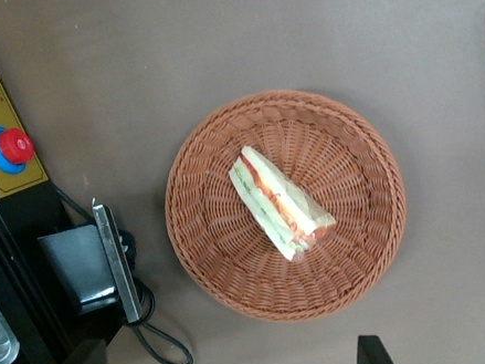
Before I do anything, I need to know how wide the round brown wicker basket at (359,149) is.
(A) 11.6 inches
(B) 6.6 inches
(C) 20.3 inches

(A) 11.6 inches

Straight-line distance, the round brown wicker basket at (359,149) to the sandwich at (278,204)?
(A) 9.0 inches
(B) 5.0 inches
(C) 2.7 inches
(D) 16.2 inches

(B) 5.0 inches

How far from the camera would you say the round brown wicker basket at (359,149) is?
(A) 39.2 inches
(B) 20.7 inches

(B) 20.7 inches

